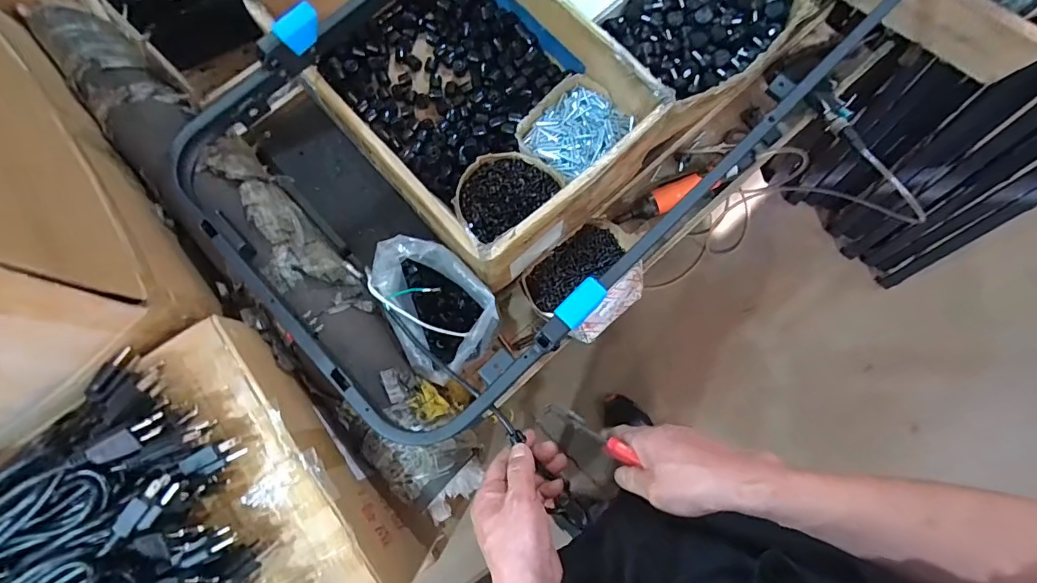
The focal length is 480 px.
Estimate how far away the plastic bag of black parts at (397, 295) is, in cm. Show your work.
Endpoints: (387, 239), (460, 374)
Actual size: about 20.6 cm
Size in pixels = sqrt((460 - 387)^2 + (374 - 239)^2) = 153 px
Depth = focal length * actual size / size in pixels = 480 * 20.6 / 153 = 64.6 cm
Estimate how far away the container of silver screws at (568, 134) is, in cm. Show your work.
Endpoints: (606, 92), (543, 162)
Actual size: about 14.6 cm
Size in pixels = sqrt((606 - 543)^2 + (162 - 92)^2) = 94 px
Depth = focal length * actual size / size in pixels = 480 * 14.6 / 94 = 74.6 cm
